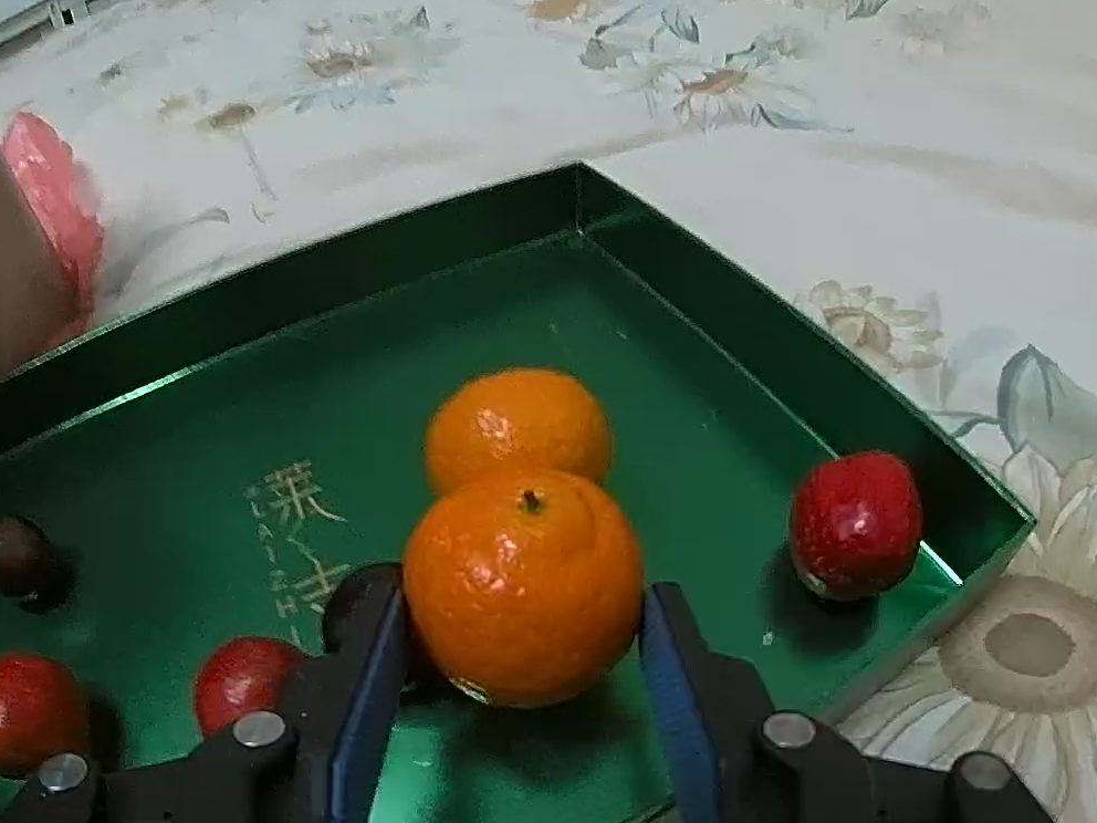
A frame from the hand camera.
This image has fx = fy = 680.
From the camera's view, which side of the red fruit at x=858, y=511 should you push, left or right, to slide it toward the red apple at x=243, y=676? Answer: Right.
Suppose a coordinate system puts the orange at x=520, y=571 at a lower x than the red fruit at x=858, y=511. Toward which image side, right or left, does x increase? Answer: Right.
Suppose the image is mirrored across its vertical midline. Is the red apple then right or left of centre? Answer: Right.
